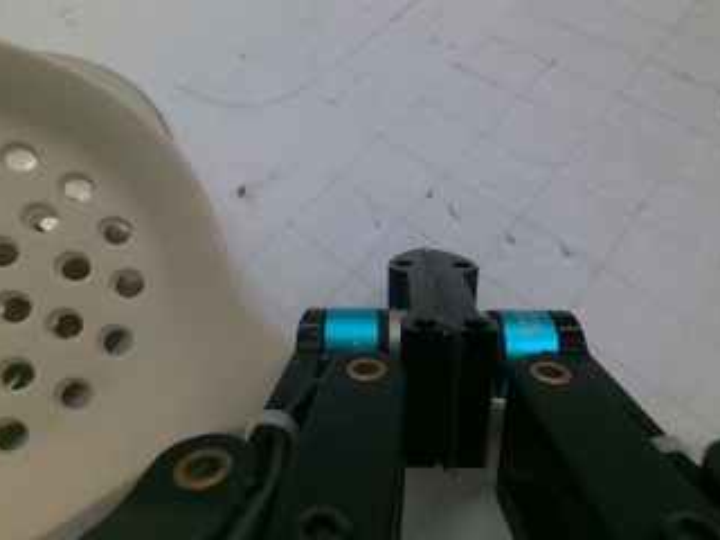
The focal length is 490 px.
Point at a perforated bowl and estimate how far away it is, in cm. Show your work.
Pixel: (93, 349)
Endpoints: (94, 79), (94, 507)
Apparent size = 507 − 79 = 428 px
Real size ≈ 7.9 cm
Depth = focal length × real size ÷ apparent size = 490 × 7.9 ÷ 428 = 9.0 cm
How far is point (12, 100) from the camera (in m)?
0.094
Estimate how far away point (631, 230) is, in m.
0.127
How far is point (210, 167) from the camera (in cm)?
14.2
